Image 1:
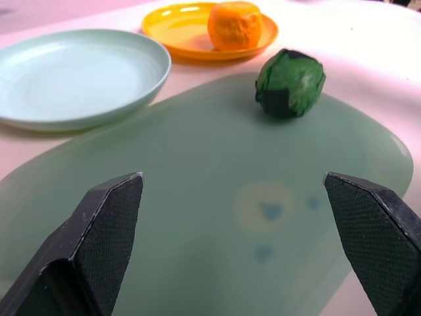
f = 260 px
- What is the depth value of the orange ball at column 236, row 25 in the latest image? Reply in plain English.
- Maybe 31.2 cm.
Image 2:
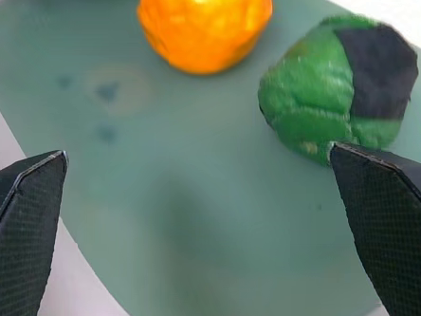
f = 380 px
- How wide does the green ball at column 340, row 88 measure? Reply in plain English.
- Looks like 6.3 cm.
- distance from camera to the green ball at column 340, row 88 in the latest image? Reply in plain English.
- About 14.2 cm.
